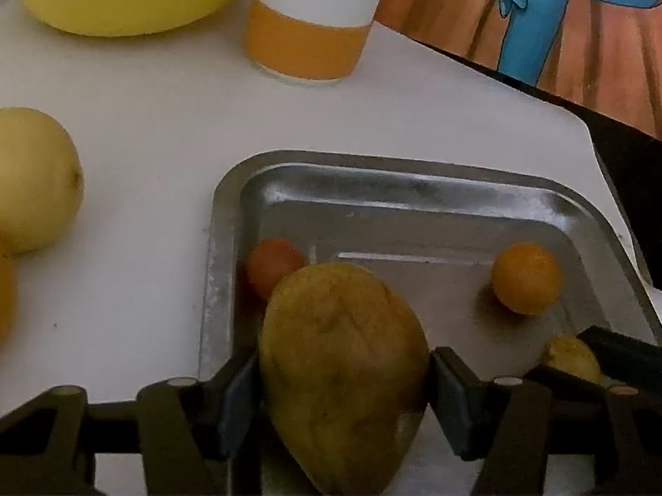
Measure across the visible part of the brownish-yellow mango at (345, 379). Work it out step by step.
Actual size ~ 4.2 cm
Endpoints: (262, 379), (424, 379)
Size in pixels = 424 - 262 = 162 px
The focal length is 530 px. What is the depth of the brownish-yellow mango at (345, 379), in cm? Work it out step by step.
Distance from the camera = focal length * actual size / size in pixels = 530 * 4.2 / 162 = 13.7 cm
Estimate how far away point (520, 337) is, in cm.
21.9
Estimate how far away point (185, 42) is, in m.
0.328
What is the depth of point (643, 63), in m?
0.629
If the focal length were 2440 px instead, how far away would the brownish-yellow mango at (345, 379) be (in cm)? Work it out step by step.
Distance from the camera = focal length * actual size / size in pixels = 2440 * 4.2 / 162 = 63.3 cm
